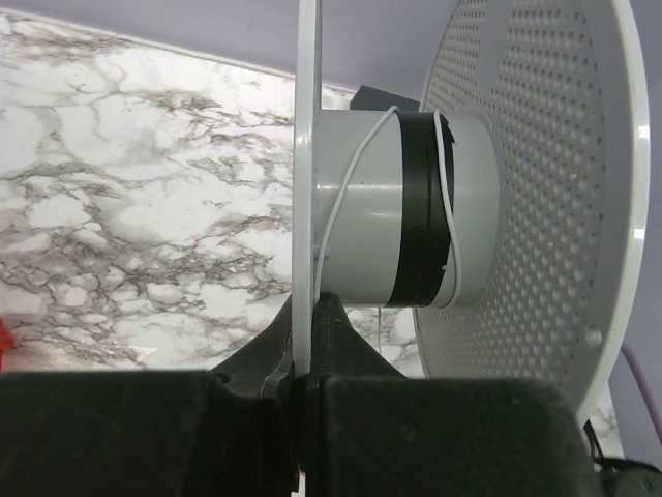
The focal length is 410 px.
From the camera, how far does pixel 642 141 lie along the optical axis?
0.083 metres

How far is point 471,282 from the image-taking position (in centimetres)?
14.3

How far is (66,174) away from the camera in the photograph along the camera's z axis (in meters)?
0.465

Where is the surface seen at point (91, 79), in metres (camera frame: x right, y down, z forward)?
(-0.306, -0.220, 0.506)

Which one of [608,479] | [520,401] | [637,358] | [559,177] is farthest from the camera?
[637,358]

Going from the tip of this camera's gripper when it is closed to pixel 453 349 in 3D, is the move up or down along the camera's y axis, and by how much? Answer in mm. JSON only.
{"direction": "down", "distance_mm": 21}

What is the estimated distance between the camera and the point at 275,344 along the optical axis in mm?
94

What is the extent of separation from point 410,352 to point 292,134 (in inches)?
14.07

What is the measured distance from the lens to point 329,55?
0.595m

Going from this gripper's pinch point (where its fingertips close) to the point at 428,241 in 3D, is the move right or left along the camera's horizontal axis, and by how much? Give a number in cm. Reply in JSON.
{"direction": "right", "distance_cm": 3.8}

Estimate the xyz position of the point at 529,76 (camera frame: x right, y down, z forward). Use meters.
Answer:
(0.059, -0.054, 0.121)

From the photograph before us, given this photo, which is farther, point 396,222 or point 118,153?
point 118,153

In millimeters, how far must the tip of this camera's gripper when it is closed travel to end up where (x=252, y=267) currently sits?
381

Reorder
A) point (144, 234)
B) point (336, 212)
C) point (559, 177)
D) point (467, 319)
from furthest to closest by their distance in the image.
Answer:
point (144, 234) → point (467, 319) → point (336, 212) → point (559, 177)

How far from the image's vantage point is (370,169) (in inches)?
5.27

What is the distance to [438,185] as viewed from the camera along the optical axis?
0.441 feet

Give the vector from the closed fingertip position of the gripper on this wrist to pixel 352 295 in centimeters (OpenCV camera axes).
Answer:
(1.3, -0.3, -0.1)

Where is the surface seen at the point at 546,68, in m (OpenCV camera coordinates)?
(0.060, -0.052, 0.113)

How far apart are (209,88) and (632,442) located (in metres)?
0.882

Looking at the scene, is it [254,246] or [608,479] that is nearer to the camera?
[608,479]

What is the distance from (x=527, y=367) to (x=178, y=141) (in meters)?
0.517

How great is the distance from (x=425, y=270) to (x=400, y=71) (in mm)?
577

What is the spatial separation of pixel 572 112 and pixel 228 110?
53.4 cm

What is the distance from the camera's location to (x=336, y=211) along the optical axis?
0.130m

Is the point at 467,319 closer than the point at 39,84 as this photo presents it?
Yes

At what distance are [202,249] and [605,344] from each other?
1.536 ft

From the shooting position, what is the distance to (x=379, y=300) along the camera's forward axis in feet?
0.501
